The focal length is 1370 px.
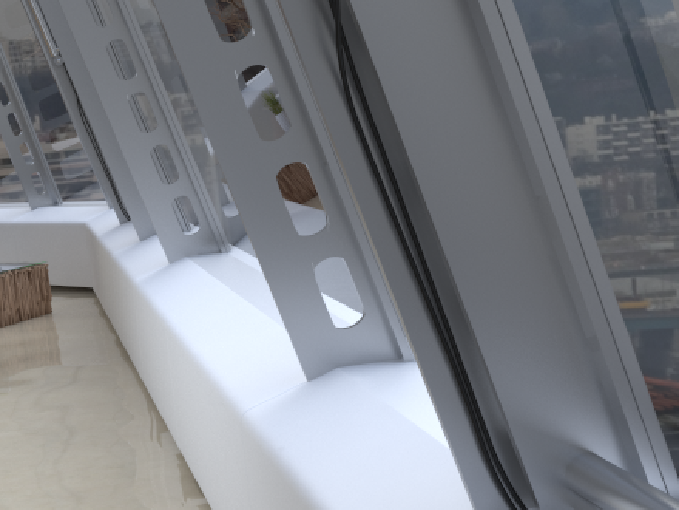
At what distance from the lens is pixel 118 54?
8.60 m

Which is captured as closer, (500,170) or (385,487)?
(500,170)

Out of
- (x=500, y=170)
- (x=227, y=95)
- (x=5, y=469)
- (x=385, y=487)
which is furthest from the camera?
(x=5, y=469)

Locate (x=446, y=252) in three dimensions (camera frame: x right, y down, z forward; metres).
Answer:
(0.19, 0.00, 2.39)

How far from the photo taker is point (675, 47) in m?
1.80

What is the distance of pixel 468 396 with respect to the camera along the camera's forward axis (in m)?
2.52

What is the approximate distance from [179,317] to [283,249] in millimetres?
1945

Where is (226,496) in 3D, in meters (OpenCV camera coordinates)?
(-0.38, 0.82, 4.57)

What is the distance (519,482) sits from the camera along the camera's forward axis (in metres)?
2.56

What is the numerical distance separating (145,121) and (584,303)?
654 centimetres

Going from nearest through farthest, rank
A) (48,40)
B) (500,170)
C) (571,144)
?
(571,144), (500,170), (48,40)

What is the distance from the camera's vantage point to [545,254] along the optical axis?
2.44 m

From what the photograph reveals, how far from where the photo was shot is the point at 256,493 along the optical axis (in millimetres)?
3872

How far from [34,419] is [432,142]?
5.14 metres

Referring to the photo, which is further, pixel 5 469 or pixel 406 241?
pixel 5 469

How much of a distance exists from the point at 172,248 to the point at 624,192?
544cm

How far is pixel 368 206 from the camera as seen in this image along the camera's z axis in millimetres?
2441

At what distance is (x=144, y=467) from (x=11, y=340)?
163 inches

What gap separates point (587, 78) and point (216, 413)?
2.69m

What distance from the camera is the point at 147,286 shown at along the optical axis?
6.99 m

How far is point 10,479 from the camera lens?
592 centimetres

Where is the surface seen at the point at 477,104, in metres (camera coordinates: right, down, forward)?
(0.24, -0.26, 2.38)

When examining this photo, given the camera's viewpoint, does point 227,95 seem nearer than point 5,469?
Yes
